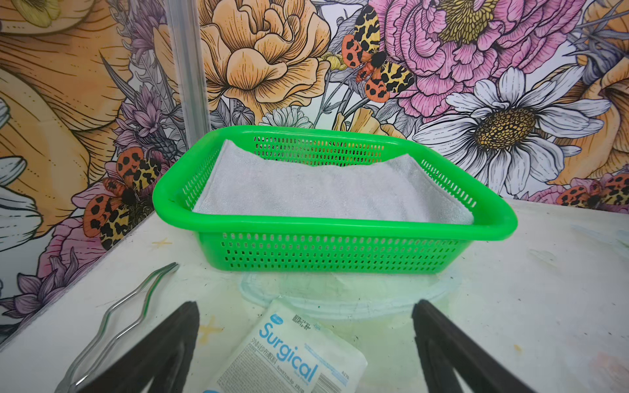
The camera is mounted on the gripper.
[request] how far ahead of the gripper tips is the green basket at (267, 243) along its axis
Report lengths in inches.
[reply] 4.3
[request] need to line the fingers up with the green basket at (267, 243), which way, left or right?
[reply] left
